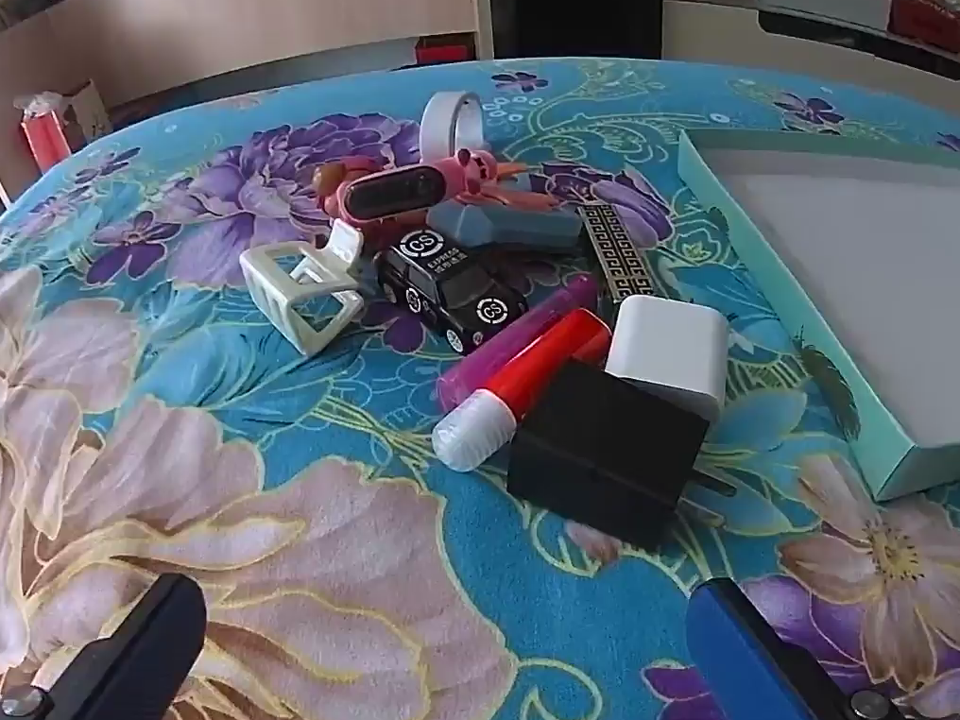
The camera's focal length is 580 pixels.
Starting from the middle of the photo, should the arm slide left or right to touch the white box at (669, 350)? Right
For a person standing where the camera is and facing the same way, which hand, right or left, is nearer to the white box at (669, 350)? Right
